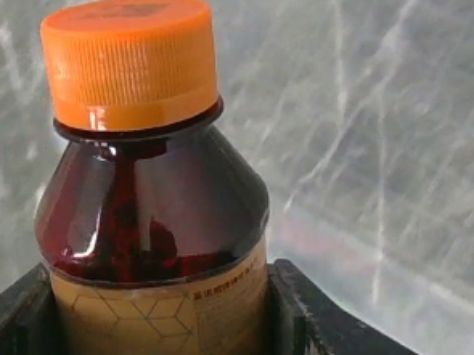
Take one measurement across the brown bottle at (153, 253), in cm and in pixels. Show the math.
True size ≈ 3.9 cm
Opposite edges: (44, 256), (264, 251)
Size in pixels = √((264 − 44)² + (256 − 251)²) = 220 px
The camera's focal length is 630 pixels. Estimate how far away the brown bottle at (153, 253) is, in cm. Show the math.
Depth = focal length × true size ÷ size in pixels = 630 × 3.9 ÷ 220 = 11.2 cm
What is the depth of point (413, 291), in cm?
30.4
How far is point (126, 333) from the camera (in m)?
0.11
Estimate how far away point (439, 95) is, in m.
0.30
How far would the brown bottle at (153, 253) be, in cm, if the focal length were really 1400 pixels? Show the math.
Depth = focal length × true size ÷ size in pixels = 1400 × 3.9 ÷ 220 = 24.8 cm
